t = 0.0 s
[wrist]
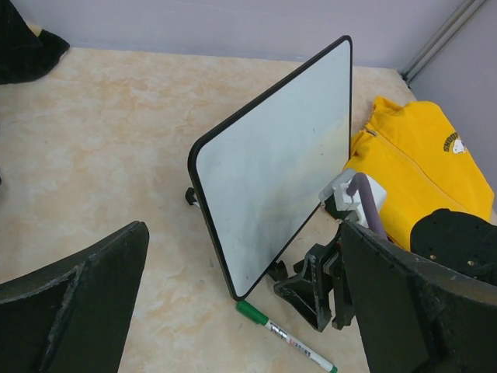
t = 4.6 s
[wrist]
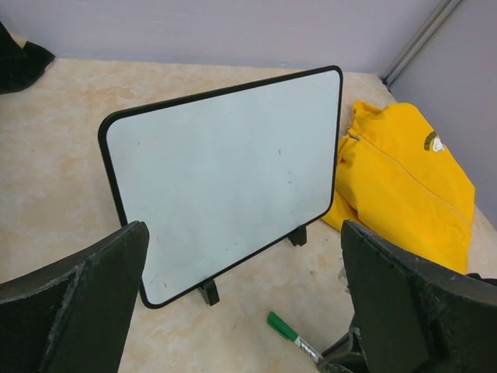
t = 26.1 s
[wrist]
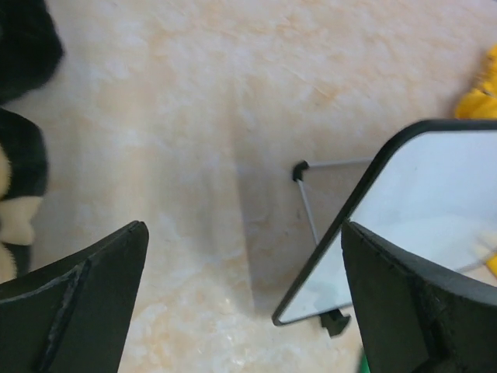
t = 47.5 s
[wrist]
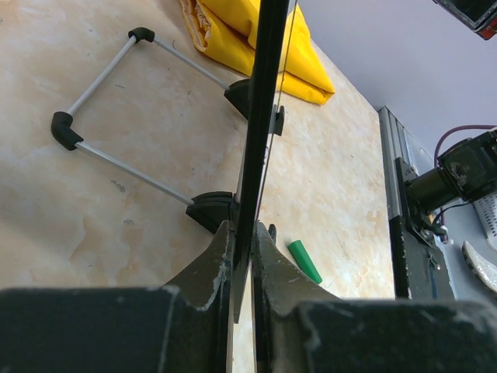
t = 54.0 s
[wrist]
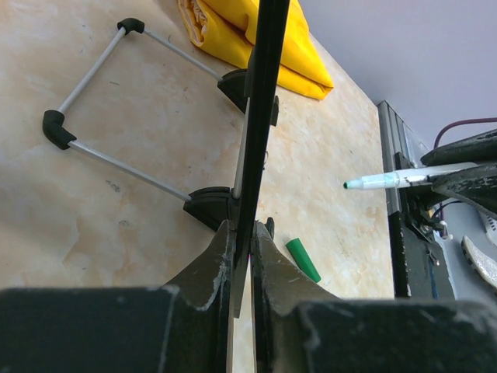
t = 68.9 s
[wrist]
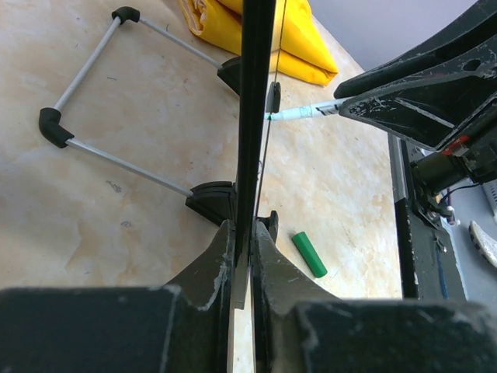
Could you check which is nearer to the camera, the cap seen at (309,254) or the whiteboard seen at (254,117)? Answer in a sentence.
The whiteboard is closest.
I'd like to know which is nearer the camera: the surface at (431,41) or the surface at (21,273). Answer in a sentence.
That would be the surface at (21,273).
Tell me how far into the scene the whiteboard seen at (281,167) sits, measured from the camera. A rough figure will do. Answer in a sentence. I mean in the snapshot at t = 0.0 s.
I'd say 15 in.
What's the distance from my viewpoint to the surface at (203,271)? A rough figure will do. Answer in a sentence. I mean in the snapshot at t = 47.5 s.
Its depth is about 4 in.
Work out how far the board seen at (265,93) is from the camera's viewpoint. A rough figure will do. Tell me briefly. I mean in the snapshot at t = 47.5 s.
Around 3 in.
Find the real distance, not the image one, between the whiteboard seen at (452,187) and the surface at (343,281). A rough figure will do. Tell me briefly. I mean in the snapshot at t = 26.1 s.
Roughly 4 in in a straight line.
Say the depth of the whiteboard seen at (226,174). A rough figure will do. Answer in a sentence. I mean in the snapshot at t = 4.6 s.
The depth is 14 in.
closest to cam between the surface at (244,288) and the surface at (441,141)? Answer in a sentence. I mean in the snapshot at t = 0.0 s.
The surface at (244,288) is closer.
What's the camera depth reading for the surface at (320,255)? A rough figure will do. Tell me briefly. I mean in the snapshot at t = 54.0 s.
Roughly 13 in.
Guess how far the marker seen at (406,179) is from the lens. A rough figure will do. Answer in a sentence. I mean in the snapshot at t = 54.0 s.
I'd estimate 7 in.
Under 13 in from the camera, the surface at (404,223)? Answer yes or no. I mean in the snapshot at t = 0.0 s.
no
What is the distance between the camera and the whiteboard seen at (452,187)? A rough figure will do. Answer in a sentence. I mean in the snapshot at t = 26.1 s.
I'd estimate 8 in.
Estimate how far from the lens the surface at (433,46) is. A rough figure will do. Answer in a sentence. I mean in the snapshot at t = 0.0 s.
It's roughly 32 in from the lens.
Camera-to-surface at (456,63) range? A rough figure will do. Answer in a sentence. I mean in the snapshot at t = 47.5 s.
The surface at (456,63) sits about 29 in away.
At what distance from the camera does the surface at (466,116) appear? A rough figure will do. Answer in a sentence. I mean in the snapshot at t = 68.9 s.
The camera is 9 in from the surface at (466,116).
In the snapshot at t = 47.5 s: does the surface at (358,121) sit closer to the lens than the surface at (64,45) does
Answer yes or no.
no
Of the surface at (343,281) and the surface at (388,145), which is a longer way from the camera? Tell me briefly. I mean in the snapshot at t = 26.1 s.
The surface at (343,281), I'd say.
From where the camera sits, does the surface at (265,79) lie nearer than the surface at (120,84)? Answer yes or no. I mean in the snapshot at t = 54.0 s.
yes
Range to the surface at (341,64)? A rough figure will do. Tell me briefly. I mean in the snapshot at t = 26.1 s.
About 17 in.
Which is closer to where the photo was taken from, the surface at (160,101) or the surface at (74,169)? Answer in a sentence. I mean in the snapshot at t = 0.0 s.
The surface at (74,169) is closer to the camera.
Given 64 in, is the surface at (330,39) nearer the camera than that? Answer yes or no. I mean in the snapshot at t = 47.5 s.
yes
